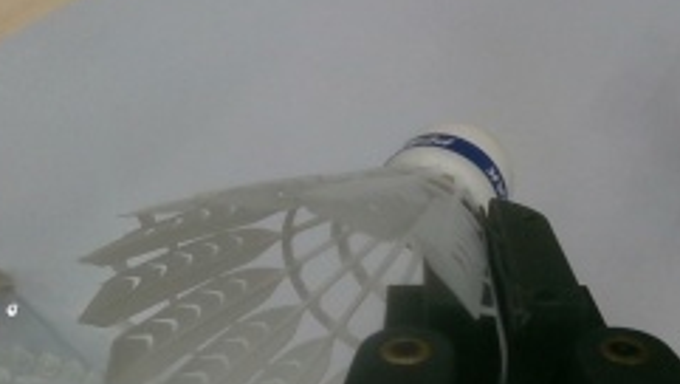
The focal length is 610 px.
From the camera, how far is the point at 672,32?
481 mm

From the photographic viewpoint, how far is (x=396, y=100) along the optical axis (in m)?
0.411

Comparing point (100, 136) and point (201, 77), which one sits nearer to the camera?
point (100, 136)

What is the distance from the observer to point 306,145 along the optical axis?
386mm

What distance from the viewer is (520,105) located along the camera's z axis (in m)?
0.425

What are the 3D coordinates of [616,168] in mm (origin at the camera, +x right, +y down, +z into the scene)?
(196, -17, 413)

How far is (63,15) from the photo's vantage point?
0.400 metres

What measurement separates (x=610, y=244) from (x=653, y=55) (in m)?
0.180

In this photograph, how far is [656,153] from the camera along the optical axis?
16.71 inches

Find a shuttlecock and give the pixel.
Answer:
[387, 227]

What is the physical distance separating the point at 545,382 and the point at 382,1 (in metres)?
0.406

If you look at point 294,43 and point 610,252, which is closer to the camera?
point 610,252

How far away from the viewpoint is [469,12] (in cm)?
45.6

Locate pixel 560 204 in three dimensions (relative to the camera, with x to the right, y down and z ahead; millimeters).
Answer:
(147, 8, 393)

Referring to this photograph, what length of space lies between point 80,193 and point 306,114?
136 millimetres

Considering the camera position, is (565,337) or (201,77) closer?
(565,337)

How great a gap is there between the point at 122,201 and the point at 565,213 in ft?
0.886

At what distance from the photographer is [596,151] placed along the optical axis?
41.7cm
